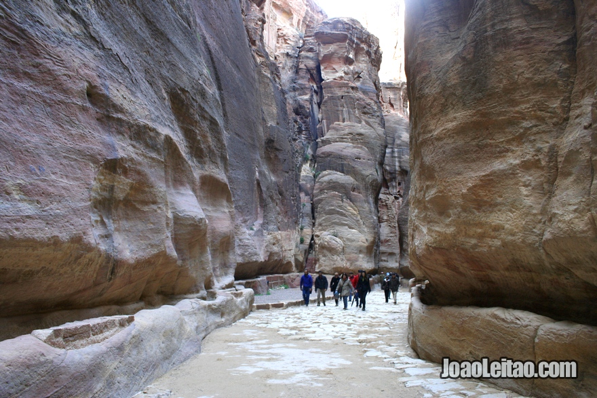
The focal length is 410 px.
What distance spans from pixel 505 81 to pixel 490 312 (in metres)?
2.41

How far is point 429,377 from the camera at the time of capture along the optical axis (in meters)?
4.48

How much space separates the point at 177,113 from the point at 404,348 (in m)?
6.32

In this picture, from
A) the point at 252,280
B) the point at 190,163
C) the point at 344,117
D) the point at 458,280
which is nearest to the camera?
the point at 458,280

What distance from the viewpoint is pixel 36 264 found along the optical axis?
3.76 m

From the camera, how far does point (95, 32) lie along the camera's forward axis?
5461 millimetres

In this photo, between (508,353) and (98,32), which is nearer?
(508,353)

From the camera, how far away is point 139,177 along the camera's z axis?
5824 mm

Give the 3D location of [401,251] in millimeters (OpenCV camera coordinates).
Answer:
(8070, 4127, 32062)

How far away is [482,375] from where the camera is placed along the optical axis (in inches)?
164

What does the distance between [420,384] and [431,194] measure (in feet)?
6.97

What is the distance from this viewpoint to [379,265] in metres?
31.2

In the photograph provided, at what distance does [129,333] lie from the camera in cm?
421

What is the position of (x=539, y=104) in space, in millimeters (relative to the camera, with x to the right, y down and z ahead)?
(2363, -924, 4027)

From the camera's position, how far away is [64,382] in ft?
10.2

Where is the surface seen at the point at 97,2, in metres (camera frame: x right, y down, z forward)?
(-3.03, -2.97, 6.20)

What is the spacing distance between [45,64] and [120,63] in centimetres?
178

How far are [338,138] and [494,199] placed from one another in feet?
86.8

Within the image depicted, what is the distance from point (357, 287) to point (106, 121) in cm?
907

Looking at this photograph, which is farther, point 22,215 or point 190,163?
point 190,163

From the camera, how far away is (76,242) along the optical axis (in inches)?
163

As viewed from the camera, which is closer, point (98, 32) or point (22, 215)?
point (22, 215)

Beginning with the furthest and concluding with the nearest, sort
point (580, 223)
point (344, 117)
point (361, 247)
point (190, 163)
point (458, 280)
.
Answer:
point (344, 117) > point (361, 247) > point (190, 163) > point (458, 280) > point (580, 223)
